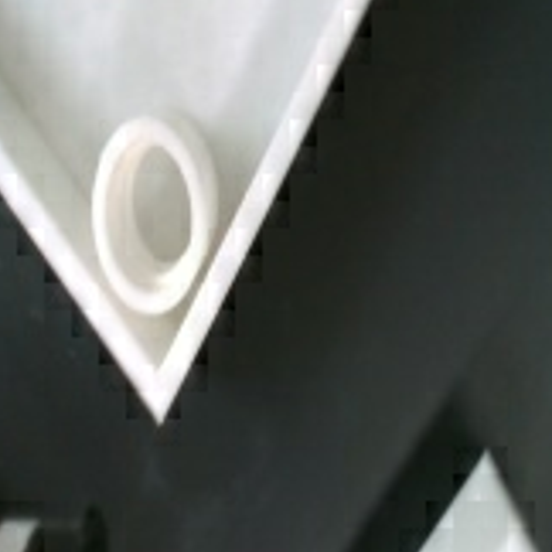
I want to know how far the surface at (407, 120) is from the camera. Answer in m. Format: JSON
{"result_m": 0.180}
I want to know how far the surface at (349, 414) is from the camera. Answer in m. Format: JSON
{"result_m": 0.192}
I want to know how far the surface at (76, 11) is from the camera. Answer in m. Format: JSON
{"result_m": 0.180}
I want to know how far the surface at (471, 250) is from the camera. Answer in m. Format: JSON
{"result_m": 0.183}
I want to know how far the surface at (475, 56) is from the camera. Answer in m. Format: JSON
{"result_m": 0.176}
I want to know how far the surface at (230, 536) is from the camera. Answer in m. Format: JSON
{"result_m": 0.198}
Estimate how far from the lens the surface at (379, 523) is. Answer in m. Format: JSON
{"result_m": 0.195}
